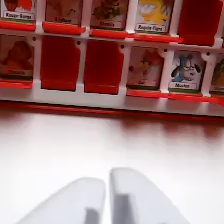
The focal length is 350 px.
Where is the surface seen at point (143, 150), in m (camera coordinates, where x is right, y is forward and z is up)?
(0.023, 0.257, -0.029)

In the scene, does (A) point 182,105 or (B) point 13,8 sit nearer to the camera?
(B) point 13,8

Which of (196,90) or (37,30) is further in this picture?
(196,90)

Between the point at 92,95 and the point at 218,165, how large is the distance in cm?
10.5

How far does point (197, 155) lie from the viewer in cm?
26.4

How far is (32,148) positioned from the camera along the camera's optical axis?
0.793 ft

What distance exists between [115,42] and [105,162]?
0.280 ft

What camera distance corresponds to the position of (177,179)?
0.249 metres

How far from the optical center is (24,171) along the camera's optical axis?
0.230m

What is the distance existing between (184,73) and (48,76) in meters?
0.101

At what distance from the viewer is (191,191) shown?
0.246 meters

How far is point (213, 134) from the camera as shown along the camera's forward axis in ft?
0.910

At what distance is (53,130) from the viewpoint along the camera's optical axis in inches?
9.98

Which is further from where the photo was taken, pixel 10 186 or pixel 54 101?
pixel 54 101

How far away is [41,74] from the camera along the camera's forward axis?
250 millimetres

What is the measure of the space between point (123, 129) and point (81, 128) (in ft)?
0.105

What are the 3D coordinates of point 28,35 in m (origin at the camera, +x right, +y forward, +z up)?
(-0.059, 0.244, 0.054)
